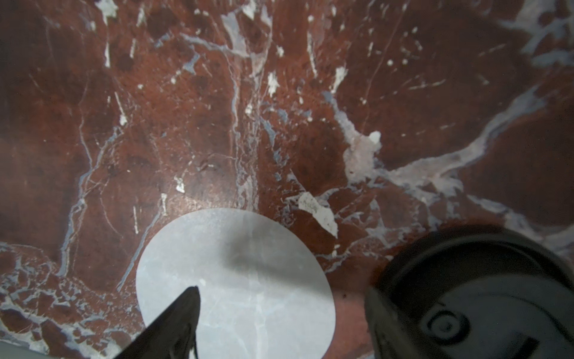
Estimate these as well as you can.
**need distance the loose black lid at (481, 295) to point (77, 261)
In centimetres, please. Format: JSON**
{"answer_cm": 21.4}

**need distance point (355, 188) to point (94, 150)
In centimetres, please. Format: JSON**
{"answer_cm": 13.8}

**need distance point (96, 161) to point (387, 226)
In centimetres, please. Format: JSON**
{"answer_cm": 15.7}

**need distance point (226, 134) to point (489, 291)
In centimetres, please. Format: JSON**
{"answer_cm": 12.8}

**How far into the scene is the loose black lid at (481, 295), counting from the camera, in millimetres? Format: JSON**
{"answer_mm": 82}

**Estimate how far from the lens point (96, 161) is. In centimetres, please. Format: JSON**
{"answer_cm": 11.0}

